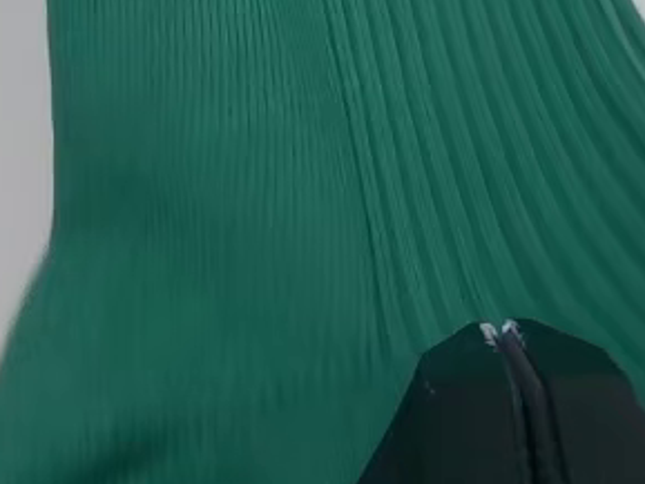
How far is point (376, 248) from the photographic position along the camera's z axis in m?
0.109

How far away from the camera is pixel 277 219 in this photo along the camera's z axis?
112 millimetres

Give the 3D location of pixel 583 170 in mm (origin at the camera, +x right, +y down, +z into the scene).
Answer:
(33, -9, 108)

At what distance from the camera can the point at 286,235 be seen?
111 mm

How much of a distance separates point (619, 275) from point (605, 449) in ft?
0.123

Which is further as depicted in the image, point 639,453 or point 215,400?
point 215,400

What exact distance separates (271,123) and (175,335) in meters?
0.031

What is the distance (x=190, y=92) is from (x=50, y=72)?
0.023 meters

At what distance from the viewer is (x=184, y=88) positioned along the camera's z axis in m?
0.122

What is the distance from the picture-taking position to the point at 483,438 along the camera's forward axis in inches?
2.70

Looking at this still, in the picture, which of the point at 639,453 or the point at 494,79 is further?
the point at 494,79

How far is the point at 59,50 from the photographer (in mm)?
132

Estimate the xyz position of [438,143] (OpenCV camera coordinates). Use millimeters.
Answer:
(15, -13, 114)

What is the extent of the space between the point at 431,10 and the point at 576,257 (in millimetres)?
44

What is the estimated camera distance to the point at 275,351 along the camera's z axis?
0.343 feet

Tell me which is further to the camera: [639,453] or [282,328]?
[282,328]

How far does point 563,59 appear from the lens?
0.115 metres

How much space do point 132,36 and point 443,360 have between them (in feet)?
0.227

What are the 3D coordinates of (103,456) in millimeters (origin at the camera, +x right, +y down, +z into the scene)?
(-23, 23, 96)

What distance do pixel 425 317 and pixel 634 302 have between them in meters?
0.024

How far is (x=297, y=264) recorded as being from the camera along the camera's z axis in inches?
4.30
